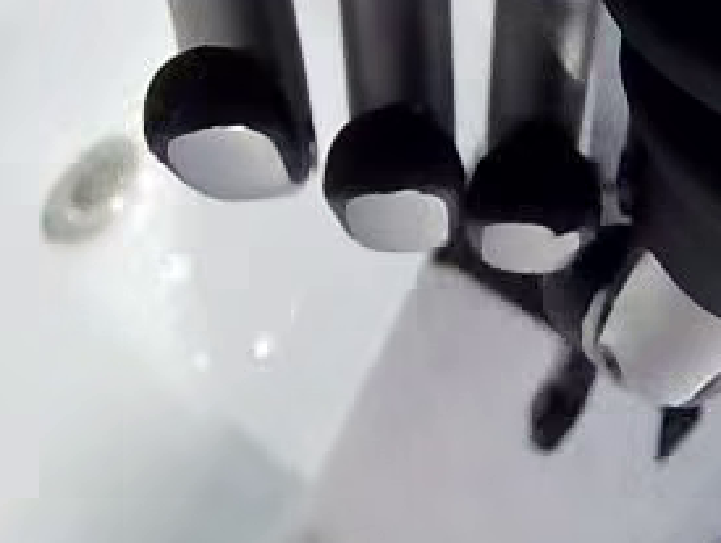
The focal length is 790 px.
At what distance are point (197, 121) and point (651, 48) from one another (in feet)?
0.20

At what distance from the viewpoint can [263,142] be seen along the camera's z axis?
11.0 centimetres

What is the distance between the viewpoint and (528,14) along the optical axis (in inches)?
4.18

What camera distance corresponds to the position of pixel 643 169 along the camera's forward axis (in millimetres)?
81

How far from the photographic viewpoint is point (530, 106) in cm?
11.3

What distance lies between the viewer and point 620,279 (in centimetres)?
10.1

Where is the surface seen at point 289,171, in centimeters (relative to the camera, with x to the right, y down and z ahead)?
(-1.0, -1.4, 11.6)

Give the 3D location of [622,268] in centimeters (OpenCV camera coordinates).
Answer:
(3.5, 0.0, 10.0)

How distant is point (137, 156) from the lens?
14.90 inches

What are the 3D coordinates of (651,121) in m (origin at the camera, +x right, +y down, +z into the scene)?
(0.028, -0.014, 0.072)

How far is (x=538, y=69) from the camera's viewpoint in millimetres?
109

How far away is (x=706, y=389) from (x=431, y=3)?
71 mm

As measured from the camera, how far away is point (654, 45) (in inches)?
2.58

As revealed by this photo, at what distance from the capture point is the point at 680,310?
3.54 inches
